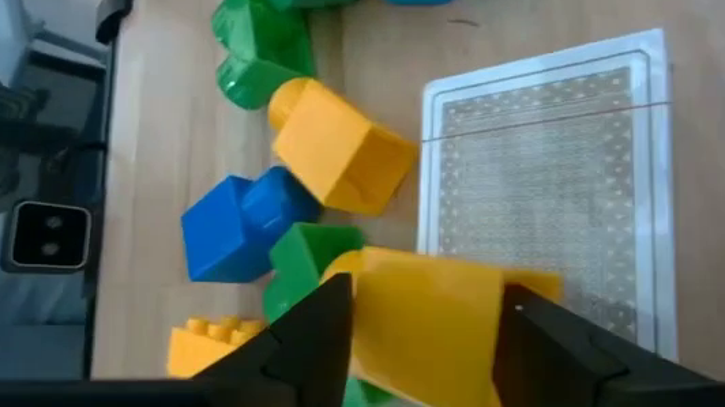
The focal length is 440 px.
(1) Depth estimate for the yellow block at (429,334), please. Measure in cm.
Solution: 8.9 cm.
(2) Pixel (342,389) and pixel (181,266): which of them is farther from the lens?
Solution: Pixel (181,266).
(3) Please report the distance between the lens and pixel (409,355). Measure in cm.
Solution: 9.1 cm.
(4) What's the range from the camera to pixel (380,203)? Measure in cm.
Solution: 16.1 cm.
